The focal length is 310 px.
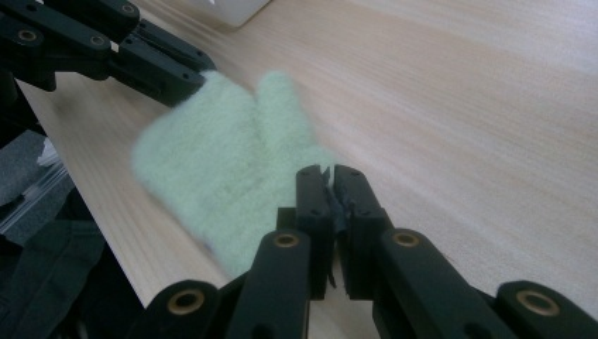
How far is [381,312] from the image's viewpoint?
2.67 inches

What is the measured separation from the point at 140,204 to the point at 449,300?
0.151m

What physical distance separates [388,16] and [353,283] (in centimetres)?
15.3

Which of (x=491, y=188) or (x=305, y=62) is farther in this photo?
(x=305, y=62)

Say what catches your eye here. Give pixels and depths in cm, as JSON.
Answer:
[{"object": "mitten", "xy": [212, 163], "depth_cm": 11.7}]

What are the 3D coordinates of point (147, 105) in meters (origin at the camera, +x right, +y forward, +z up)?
(-0.096, 0.194, 0.041)

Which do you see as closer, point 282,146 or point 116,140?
point 282,146

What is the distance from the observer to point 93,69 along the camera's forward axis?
5.67 inches

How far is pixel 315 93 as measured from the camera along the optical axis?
15.8cm

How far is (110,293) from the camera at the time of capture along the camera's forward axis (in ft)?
0.768

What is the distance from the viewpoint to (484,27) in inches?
5.79

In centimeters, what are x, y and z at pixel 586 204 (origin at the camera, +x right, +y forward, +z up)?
(9.4, 10.0, -1.1)

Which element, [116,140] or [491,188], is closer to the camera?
[491,188]

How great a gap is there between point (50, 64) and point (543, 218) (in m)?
0.201

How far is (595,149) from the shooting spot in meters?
0.107

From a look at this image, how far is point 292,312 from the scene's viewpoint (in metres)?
0.047

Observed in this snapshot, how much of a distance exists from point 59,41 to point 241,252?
0.403 feet

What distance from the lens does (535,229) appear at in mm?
101
